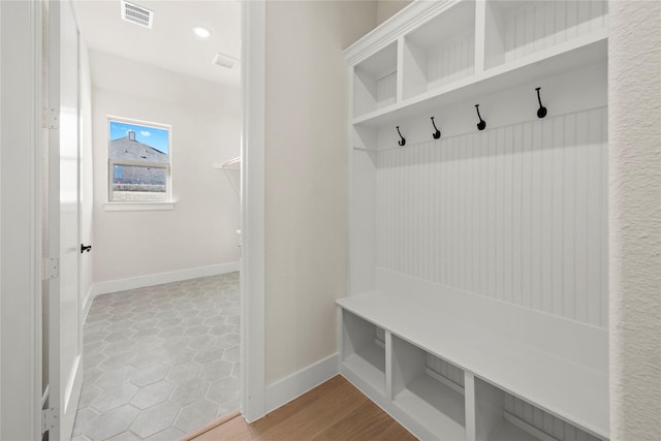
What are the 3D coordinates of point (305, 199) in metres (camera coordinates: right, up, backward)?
(-0.16, 0.13, -1.76)

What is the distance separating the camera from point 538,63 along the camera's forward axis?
43.3 inches

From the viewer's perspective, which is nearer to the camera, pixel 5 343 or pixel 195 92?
pixel 5 343

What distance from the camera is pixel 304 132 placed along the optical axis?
1.74 m

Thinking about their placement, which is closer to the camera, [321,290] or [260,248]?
[260,248]

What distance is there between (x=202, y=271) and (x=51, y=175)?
3289 millimetres

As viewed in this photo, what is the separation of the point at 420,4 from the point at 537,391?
182cm

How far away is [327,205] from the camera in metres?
1.87

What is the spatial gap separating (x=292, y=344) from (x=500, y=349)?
1.10 m

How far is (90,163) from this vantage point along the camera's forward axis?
3.20 meters

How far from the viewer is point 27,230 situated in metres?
1.06

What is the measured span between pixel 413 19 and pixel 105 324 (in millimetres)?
3457

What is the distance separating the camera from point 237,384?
72.1 inches

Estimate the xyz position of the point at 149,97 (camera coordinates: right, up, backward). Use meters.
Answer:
(-2.39, 1.62, -3.71)

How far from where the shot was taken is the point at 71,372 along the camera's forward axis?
4.93ft

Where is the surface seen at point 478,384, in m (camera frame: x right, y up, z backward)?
(0.63, -0.70, -1.20)

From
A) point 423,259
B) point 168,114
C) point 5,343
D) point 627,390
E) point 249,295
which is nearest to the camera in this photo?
point 627,390

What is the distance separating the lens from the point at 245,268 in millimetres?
1516

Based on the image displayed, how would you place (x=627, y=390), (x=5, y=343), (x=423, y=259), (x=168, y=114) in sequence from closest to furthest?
(x=627, y=390) → (x=5, y=343) → (x=423, y=259) → (x=168, y=114)

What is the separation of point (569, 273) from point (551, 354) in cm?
37

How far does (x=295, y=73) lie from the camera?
66.7 inches

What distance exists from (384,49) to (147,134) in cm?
351

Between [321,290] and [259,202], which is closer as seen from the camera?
[259,202]
